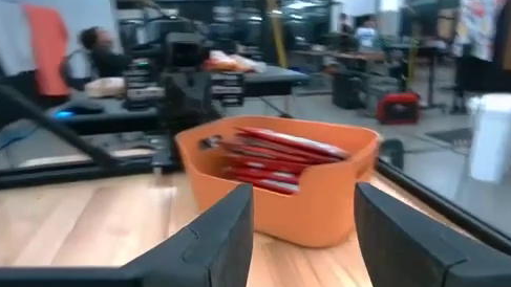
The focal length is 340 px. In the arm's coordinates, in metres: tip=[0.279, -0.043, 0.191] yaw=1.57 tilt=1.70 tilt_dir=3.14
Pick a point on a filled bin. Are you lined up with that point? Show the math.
Filled bin: pixel (352, 140)
Spot straight below the gripper: below the image
Offset right in the image ≈ 0.102 m
Offset up in the image ≈ 0.385 m
Image right, in the arm's axes = (cos(yaw), sin(yaw)) = (cos(1.57), sin(1.57)) = (0.001, 1.000)
Image up, in the arm's axes = (-sin(yaw), cos(yaw)) = (-1.000, 0.001)
Move = offset right * image right + offset up * image up = 0.102 * (0.001, 1.000) + 0.385 * (-1.000, 0.001) = (-0.385, 0.102) m
Target = tip + move = (0.279, -0.043) + (-0.385, 0.102) = (-0.106, 0.059) m
Distance to move = sqrt((-0.385)^2 + 0.102^2) = 0.398 m
Lined up (within 0.02 m)? 0.398 >= 0.02, so no
